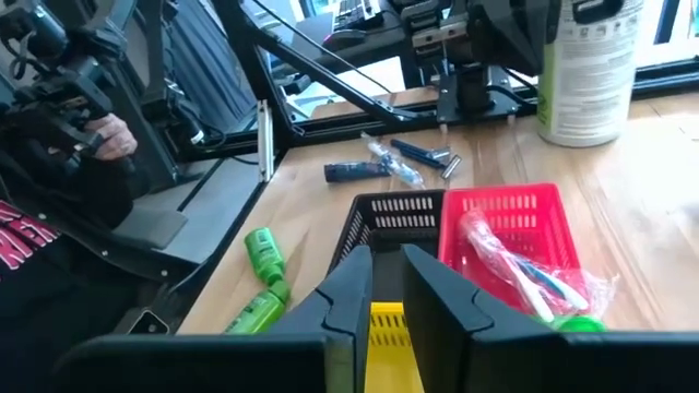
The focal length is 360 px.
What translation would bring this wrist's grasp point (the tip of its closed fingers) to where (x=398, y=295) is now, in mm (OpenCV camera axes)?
(33, 87, 269)

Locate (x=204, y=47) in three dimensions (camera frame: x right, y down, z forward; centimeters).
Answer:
(-111.5, -109.1, 257.1)

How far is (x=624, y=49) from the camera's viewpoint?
39.5 centimetres

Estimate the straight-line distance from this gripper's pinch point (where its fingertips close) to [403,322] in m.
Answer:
0.219

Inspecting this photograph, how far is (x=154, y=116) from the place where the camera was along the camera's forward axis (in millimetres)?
720

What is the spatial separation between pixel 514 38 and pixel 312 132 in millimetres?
470

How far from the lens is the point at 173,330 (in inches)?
16.58

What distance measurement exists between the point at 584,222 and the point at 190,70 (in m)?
2.736

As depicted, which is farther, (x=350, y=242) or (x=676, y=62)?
(x=676, y=62)

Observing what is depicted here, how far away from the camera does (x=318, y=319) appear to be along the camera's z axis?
6.2 cm

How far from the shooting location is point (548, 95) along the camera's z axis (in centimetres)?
46.7

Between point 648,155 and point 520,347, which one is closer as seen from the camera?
point 520,347

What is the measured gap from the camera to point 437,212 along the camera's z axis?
41.7 cm

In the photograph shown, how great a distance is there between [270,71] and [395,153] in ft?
0.877

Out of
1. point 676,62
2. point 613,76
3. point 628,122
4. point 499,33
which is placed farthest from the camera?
point 676,62

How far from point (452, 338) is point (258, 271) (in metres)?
0.405

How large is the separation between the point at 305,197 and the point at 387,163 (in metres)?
0.141

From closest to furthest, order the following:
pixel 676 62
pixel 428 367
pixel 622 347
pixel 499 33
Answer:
pixel 622 347 → pixel 428 367 → pixel 499 33 → pixel 676 62

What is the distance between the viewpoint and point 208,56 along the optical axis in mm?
2590

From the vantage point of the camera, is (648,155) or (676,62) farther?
(676,62)

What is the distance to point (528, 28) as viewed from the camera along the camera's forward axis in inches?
11.14

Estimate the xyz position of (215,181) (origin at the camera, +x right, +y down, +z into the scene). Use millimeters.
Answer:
(-945, -98, 2361)

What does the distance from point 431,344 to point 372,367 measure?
27.2 cm

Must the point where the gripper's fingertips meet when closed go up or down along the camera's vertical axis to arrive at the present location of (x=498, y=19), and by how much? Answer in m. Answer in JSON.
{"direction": "up", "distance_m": 0.164}

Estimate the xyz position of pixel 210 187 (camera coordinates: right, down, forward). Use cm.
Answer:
(-96.9, -6.1, 232.9)

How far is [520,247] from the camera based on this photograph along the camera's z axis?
381 millimetres

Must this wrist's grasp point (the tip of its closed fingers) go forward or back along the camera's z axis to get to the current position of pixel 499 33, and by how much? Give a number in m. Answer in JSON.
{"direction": "forward", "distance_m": 0.179}
